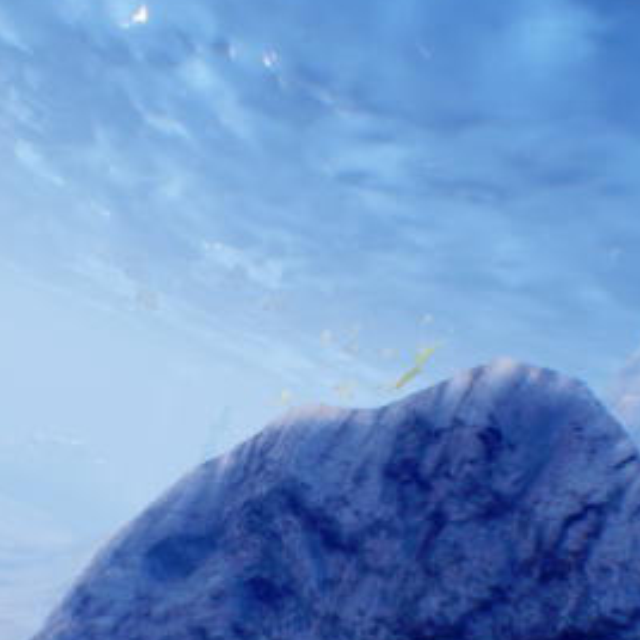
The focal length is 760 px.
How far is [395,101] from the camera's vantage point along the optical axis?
14.2 m

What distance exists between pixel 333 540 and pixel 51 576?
17.0 metres

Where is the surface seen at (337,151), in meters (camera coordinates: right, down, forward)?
(0.32, -3.25, 16.66)

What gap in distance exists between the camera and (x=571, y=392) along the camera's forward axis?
15.3 ft

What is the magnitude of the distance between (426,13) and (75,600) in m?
9.25

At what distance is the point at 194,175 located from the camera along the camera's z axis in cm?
2066

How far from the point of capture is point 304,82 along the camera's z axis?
1457 cm

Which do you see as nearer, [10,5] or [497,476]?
[497,476]

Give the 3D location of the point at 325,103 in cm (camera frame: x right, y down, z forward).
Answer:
(6, -376, 1502)

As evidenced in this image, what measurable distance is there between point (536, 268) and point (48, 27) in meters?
11.7

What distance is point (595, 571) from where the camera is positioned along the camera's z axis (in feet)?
12.2

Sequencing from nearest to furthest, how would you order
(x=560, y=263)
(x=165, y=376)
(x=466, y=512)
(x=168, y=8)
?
(x=466, y=512)
(x=168, y=8)
(x=560, y=263)
(x=165, y=376)

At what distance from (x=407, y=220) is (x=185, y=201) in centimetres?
727

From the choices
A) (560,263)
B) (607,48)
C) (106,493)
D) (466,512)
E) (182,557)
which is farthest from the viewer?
(106,493)

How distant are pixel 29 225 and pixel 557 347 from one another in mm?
21538

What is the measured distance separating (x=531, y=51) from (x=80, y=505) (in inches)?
1499

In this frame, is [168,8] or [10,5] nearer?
[168,8]

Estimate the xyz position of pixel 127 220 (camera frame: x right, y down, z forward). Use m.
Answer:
(-6.59, -3.10, 26.77)

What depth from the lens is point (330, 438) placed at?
540cm

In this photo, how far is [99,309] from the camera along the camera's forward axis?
1876 inches

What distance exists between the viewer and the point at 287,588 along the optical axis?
16.0 ft

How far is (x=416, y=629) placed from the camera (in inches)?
158

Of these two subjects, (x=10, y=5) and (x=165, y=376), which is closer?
(x=10, y=5)
